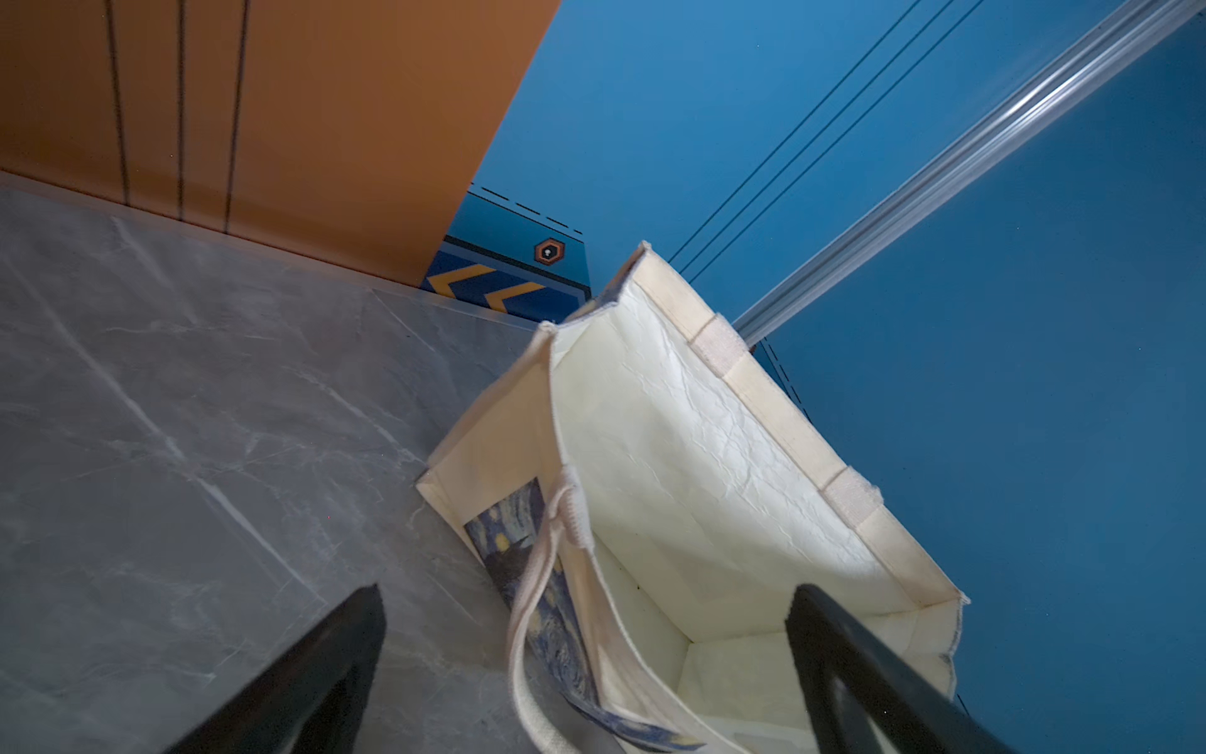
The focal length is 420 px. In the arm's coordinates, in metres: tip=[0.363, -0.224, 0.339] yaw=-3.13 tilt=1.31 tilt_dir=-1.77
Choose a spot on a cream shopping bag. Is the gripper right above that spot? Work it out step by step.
Cream shopping bag: pixel (647, 496)
Spot straight below the gripper: (294, 737)
Gap right in the image: about 0.213 m
Gap up in the image: about 0.176 m
Image right, in the arm's axes = (cos(yaw), sin(yaw)) = (cos(-3.13), sin(-3.13)) = (-1.000, -0.012)
Image up, in the arm's axes = (-sin(yaw), cos(yaw)) = (0.012, -1.000)
Move = gap right * image right + gap up * image up = 0.213 * (-1.000, -0.012) + 0.176 * (0.012, -1.000) = (-0.211, -0.179) m
Goal = tip + move = (0.363, -0.224) + (-0.211, -0.179) = (0.152, -0.403) m
Length of the move = sqrt((-0.211)^2 + (-0.179)^2) = 0.277 m
Lined up (within 0.02 m)? 0.277 >= 0.02, so no
